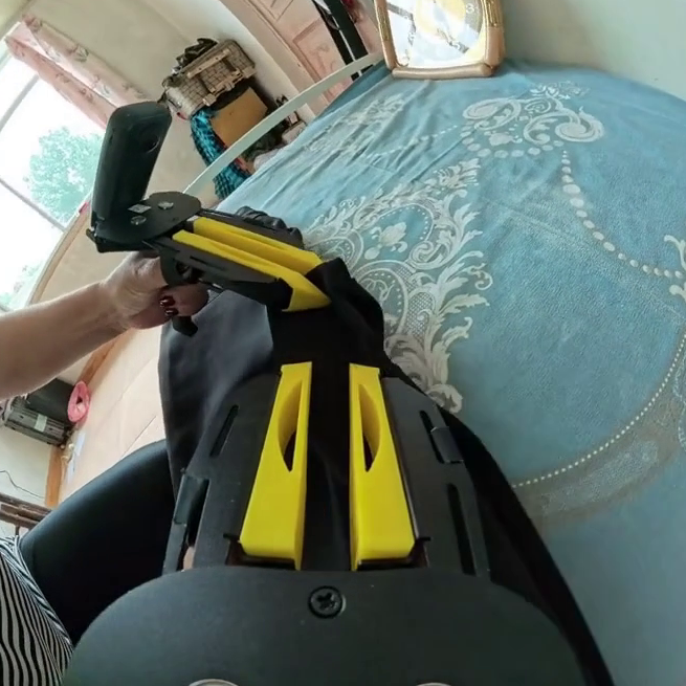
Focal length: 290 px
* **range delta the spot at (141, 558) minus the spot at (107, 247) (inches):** 2.0
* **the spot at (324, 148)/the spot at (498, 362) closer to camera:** spot at (498, 362)
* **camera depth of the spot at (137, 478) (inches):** 9.4
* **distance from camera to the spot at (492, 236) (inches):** 8.8
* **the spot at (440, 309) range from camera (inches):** 8.3
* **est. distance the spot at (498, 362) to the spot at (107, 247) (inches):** 10.5
